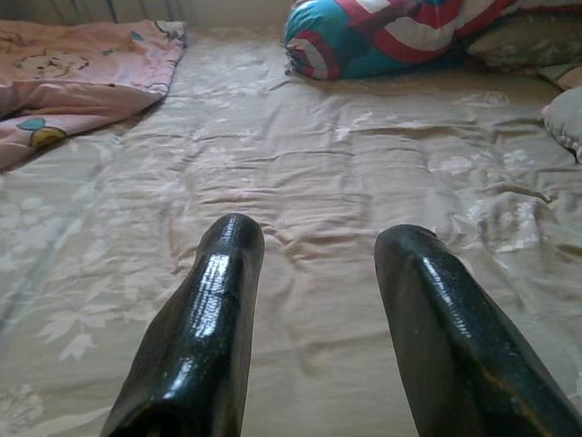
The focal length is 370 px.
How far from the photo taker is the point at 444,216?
0.524 meters

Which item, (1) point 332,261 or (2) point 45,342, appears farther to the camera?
(1) point 332,261

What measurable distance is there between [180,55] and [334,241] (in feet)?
2.813

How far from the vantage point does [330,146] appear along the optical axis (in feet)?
2.273

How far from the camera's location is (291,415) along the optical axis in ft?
1.041

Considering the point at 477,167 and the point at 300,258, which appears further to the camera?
the point at 477,167

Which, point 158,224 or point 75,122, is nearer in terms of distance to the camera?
point 158,224

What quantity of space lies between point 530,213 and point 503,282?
0.154 meters

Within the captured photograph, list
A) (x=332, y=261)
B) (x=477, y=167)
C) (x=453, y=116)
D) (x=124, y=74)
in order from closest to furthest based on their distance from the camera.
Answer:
(x=332, y=261) < (x=477, y=167) < (x=453, y=116) < (x=124, y=74)

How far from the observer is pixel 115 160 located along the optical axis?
0.647 meters

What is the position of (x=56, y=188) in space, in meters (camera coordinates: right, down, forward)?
(-0.364, -0.050, 0.576)

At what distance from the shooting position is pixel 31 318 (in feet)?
1.275

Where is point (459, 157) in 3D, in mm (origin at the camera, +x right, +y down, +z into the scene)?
(310, -114, 662)

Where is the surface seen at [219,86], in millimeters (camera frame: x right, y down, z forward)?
(-174, -332, 914)

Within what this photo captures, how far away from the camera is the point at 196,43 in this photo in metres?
1.193

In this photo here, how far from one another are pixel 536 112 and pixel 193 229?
0.760 metres

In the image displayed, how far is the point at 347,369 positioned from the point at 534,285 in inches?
9.94

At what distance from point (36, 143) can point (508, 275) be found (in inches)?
30.29

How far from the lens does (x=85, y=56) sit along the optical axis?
1017mm

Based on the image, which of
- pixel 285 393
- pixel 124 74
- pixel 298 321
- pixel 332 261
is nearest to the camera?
pixel 285 393

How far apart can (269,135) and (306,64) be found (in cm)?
29.9

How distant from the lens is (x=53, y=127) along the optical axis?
67.2 cm

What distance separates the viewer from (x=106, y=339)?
14.61 inches
